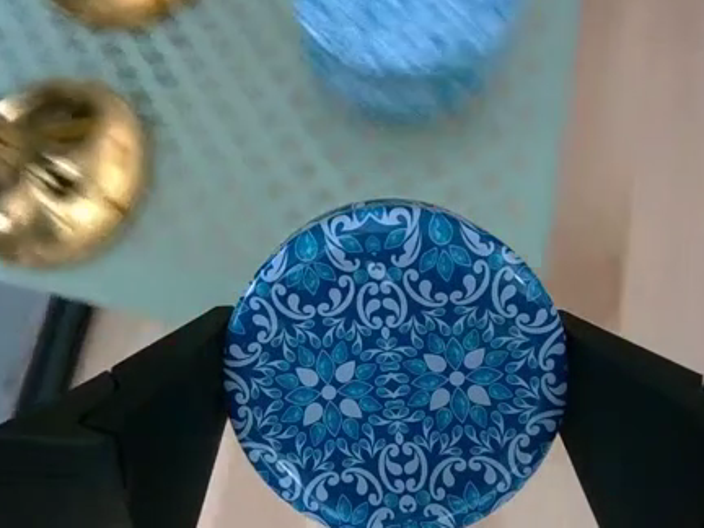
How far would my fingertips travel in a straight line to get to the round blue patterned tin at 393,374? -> 0.018 meters.
